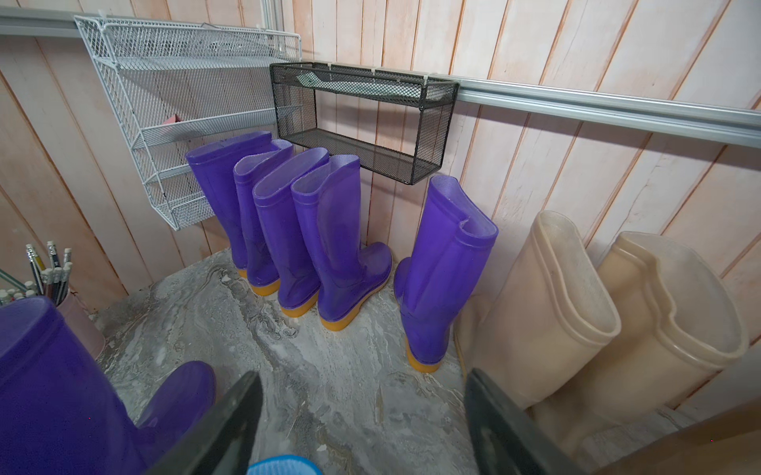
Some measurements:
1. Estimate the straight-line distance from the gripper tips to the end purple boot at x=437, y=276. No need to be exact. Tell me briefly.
Around 25 cm, I'd say.
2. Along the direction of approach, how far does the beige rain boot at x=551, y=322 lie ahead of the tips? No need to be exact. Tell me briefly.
12 cm ahead.
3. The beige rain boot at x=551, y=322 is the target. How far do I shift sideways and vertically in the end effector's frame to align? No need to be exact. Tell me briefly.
Shift 17 cm to the right and 9 cm down.
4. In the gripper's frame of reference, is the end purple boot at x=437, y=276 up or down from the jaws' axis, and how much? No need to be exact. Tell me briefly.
It's 10 cm down.
